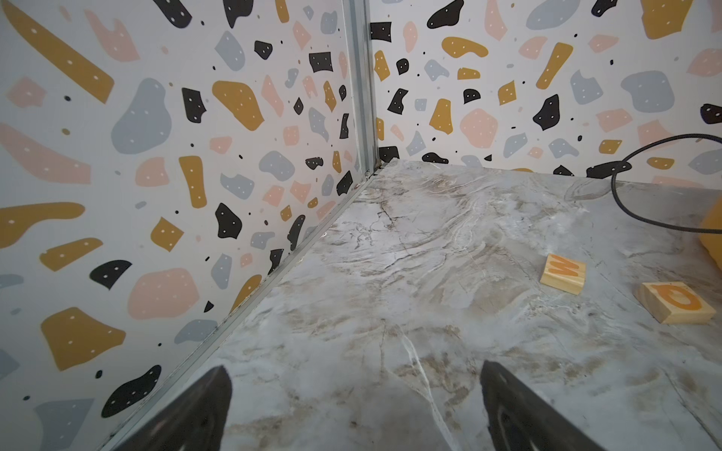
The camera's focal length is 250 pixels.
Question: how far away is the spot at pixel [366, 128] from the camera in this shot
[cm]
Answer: It's roughly 48.9 centimeters from the lens.

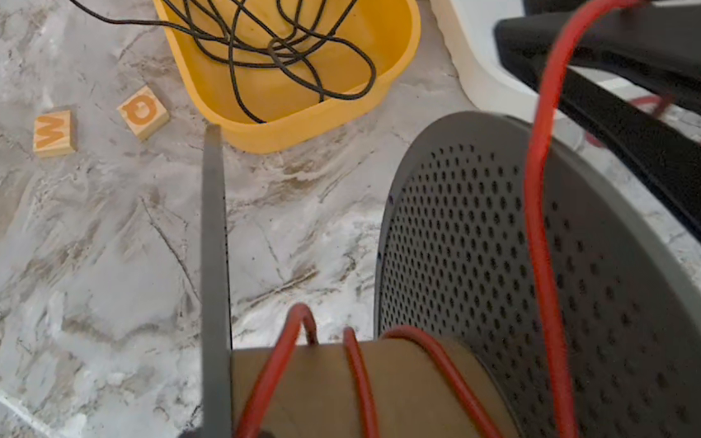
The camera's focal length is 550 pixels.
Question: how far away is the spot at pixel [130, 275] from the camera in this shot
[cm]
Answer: It's roughly 37.9 centimeters from the lens.

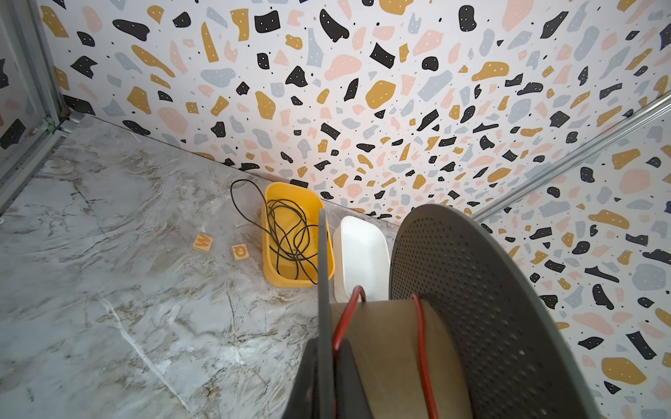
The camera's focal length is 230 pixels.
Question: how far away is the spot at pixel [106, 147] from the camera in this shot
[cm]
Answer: It's roughly 47.3 centimeters from the lens.

